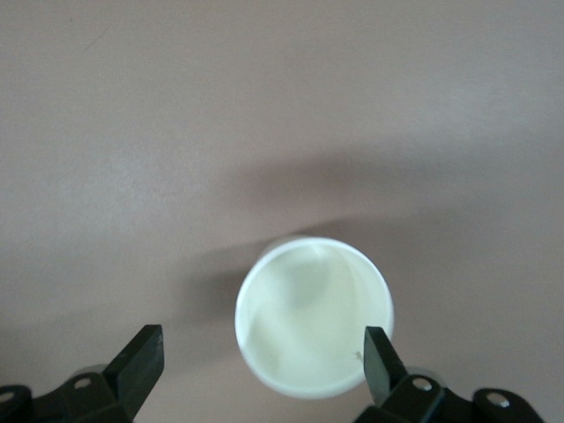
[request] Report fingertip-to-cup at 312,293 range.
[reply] 79 millimeters
